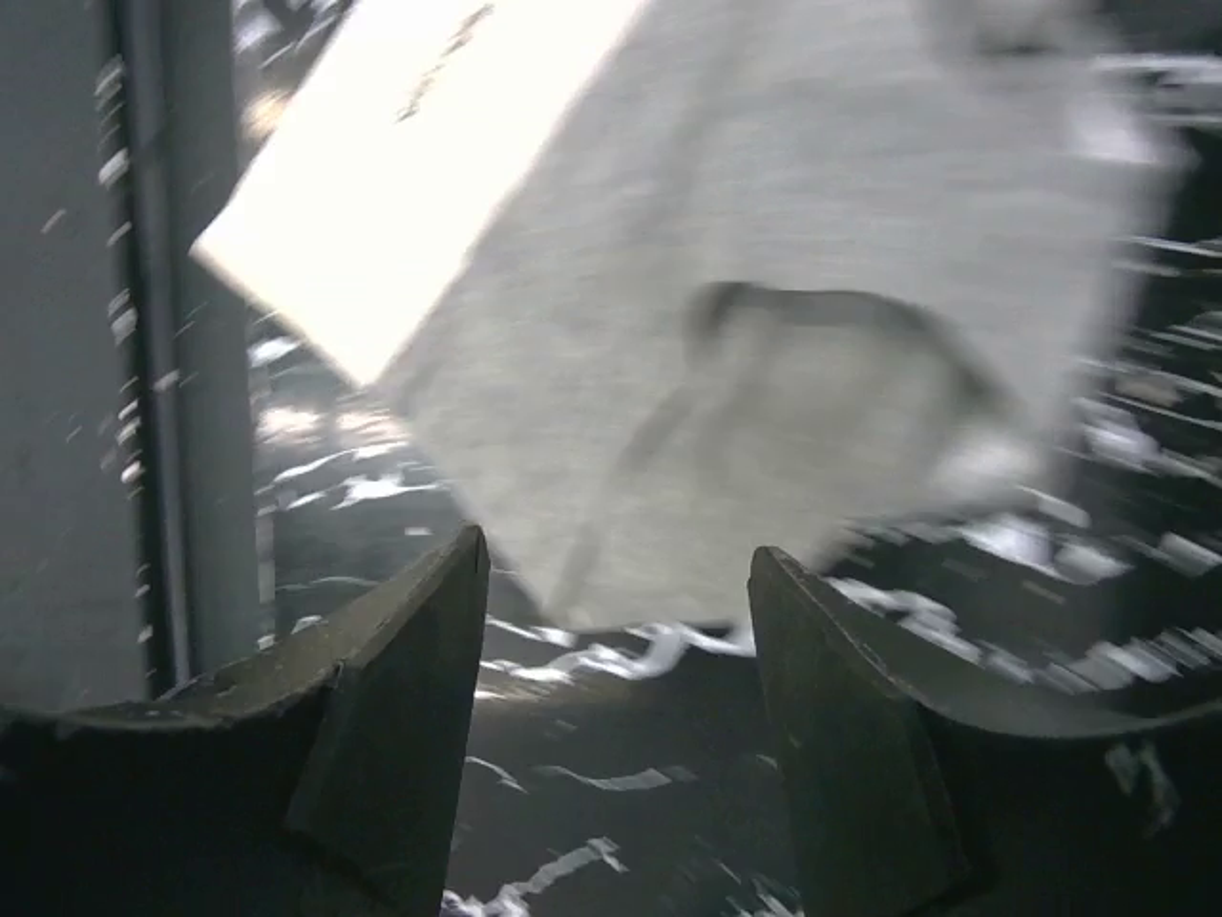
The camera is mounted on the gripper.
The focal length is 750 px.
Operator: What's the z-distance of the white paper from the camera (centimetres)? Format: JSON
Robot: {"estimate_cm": 24.4}
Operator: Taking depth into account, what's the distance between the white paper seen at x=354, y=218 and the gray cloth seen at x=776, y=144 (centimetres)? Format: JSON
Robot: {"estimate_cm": 13.9}
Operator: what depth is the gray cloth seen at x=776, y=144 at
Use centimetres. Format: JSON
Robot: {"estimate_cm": 23.9}
